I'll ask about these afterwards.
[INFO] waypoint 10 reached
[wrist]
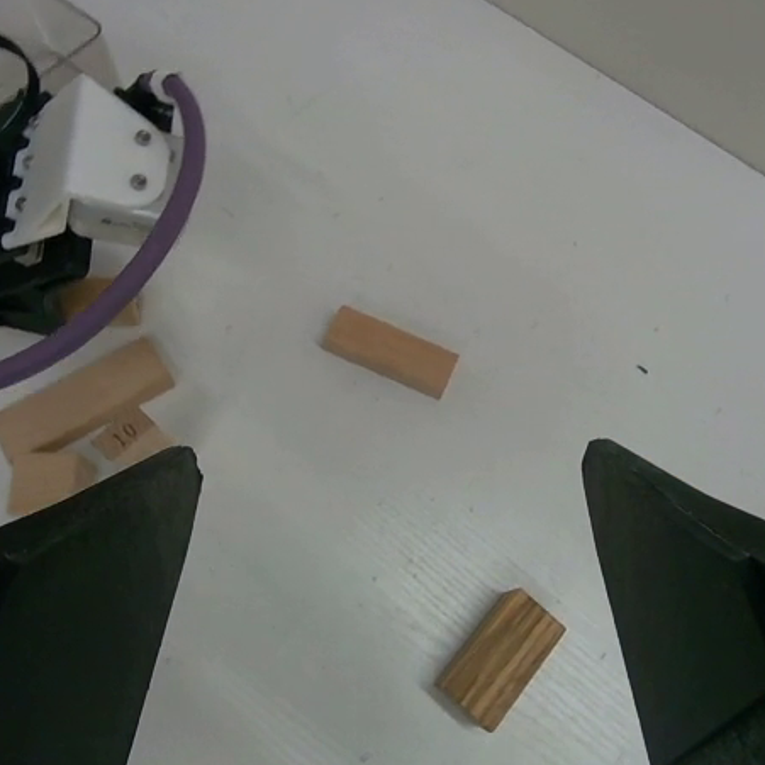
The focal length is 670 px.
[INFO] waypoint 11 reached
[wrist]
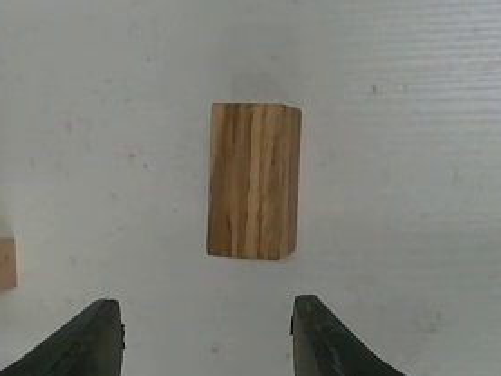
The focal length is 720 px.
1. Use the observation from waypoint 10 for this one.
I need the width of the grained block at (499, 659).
1.3 in
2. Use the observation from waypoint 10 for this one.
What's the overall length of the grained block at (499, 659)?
2.4 in
